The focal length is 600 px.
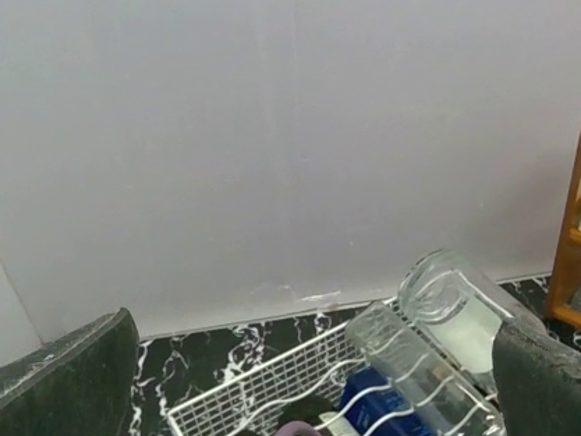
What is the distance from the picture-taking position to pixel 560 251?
0.75 m

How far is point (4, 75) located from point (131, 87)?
136 mm

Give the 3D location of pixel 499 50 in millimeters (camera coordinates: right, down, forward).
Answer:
(256, -204, 732)

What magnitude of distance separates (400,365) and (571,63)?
448mm

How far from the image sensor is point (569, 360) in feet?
0.34

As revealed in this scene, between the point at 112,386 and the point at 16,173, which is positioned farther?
the point at 16,173

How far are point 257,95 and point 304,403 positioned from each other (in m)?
0.36

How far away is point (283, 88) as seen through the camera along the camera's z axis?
732 millimetres

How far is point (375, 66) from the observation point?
0.73 meters

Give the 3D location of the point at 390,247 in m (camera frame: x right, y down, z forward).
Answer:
(0.148, 0.043, 0.879)

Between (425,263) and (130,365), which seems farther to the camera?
(425,263)

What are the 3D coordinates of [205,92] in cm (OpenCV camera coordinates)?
(-9.9, -14.7, 72.5)

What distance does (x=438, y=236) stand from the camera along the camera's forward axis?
877 mm

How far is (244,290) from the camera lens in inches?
35.02

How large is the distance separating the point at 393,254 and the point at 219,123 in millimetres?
323

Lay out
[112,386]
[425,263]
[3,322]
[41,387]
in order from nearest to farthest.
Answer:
[41,387], [112,386], [425,263], [3,322]

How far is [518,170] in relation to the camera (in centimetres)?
82.9

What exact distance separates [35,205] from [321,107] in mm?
381

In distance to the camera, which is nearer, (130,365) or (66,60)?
(130,365)

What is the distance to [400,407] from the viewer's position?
63.1 cm

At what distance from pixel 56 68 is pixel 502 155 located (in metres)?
0.57

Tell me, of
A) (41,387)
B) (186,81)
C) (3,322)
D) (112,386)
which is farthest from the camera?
(3,322)

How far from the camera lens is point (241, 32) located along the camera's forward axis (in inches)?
27.23
